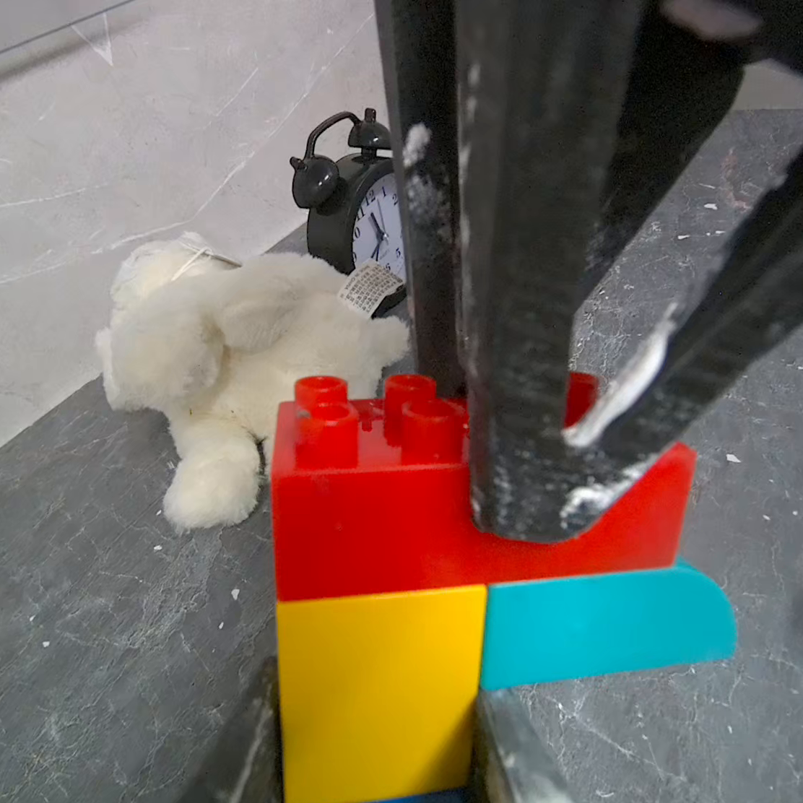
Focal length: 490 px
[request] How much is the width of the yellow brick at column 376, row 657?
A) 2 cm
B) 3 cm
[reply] B
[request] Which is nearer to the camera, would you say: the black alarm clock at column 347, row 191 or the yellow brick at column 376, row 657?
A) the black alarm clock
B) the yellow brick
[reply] B
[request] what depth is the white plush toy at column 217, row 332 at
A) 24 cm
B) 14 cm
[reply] A
